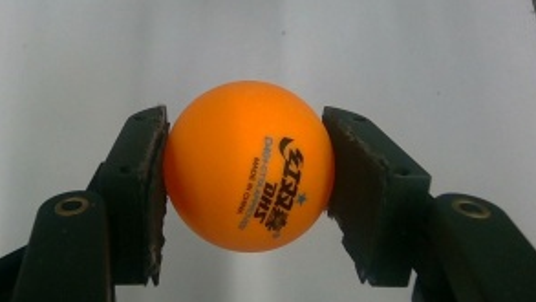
(1) For the orange ball at <249, 158>, is its width over 20 millimetres?
Solution: Yes.
